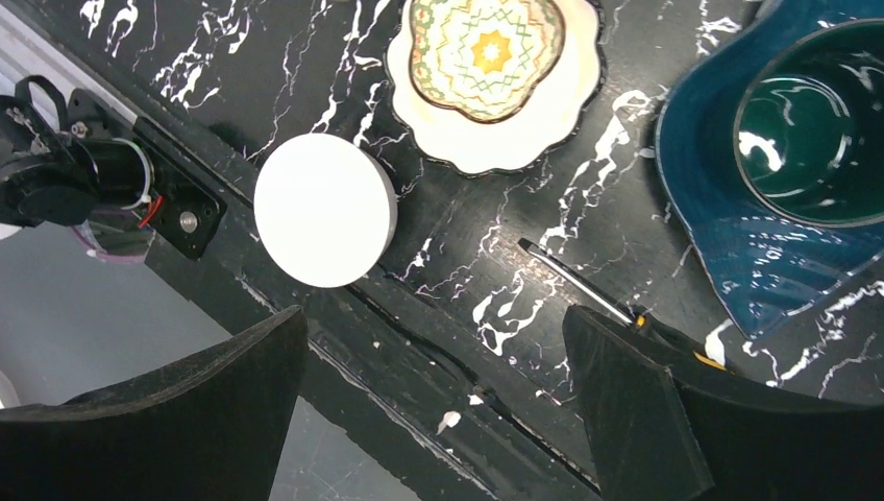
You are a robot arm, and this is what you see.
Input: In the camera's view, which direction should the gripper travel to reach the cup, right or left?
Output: right
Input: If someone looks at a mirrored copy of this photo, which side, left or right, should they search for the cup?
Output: left
